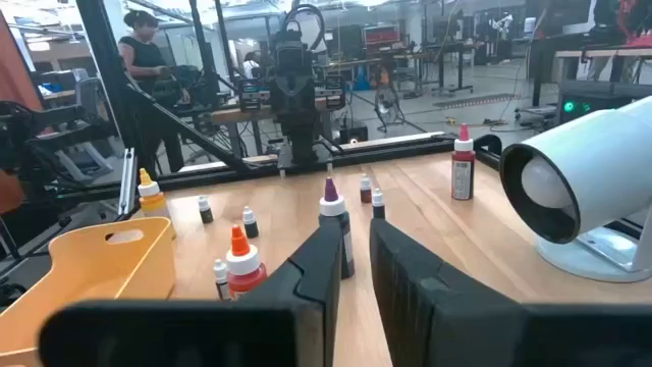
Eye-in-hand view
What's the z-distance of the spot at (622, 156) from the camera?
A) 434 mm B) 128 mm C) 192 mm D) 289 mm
D
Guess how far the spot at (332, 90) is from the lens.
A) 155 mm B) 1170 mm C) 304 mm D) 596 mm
D
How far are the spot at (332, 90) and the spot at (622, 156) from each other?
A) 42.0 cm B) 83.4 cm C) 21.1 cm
A
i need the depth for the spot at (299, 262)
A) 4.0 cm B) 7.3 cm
B
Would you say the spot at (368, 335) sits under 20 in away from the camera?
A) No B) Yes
B
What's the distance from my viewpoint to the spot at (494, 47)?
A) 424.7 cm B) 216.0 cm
A
